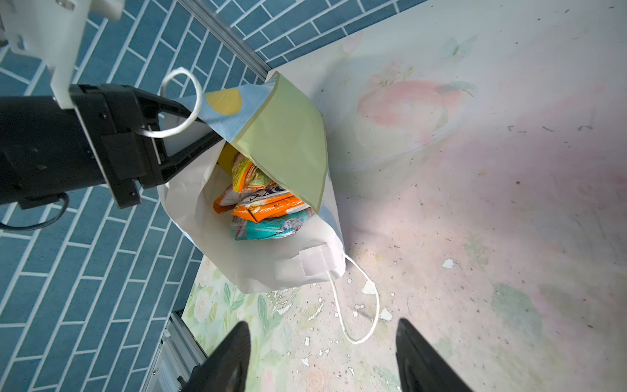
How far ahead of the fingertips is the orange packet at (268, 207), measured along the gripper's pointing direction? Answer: about 20.1 cm
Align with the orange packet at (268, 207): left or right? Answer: left
